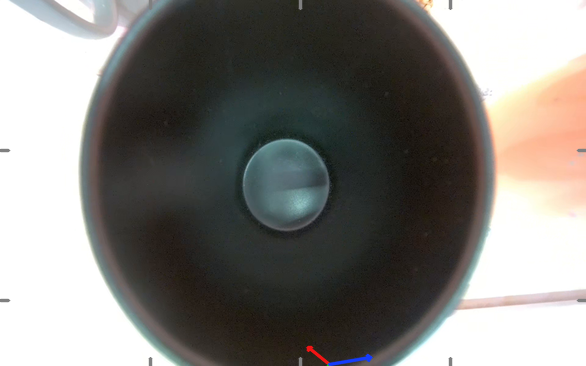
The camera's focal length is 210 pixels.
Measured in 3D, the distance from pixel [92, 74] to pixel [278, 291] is 8.0 inches.
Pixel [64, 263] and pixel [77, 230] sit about 1.0 inches from each other.
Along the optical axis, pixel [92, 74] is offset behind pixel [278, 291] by 3.1 inches.
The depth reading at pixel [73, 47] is 6.2 inches.
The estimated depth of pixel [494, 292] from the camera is 6.1 inches.
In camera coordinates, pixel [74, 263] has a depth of 6.2 inches.
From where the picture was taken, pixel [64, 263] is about 6.2 inches away.
